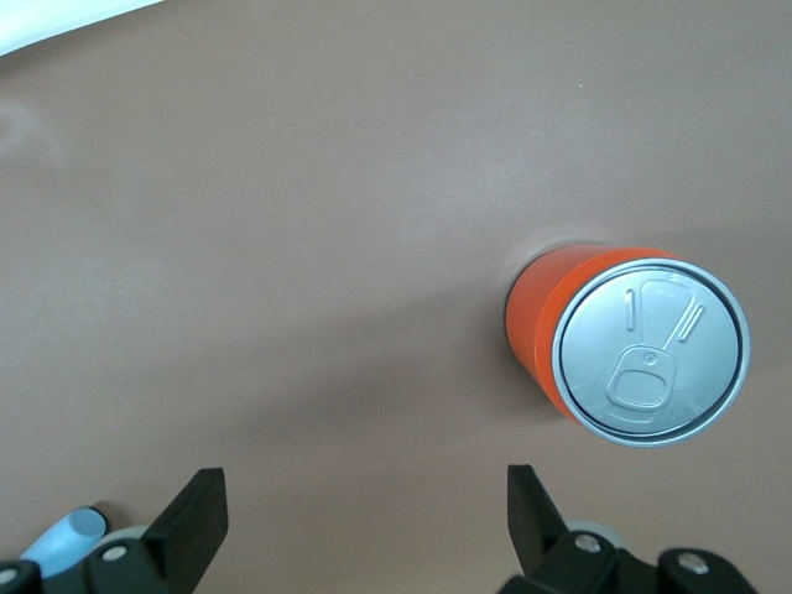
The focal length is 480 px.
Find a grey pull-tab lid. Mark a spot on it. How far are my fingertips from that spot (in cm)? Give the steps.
Where the fingertips would meet: pixel (367, 473), depth ≈ 16.4 cm
Grey pull-tab lid: pixel (652, 343), depth ≈ 40.9 cm
Ahead = object depth - fingertip depth = 40.9 - 16.4 = 24.5 cm
Right of the fingertips ≈ 22.9 cm
Down from the fingertips ≈ -2.2 cm
Total distance = √(ahead² + right² + down²) = √(24.5² + 22.9² + (-2.2)²) = 33.6 cm
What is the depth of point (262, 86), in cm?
59.5
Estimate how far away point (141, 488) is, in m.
0.682
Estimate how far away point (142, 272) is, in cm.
63.7
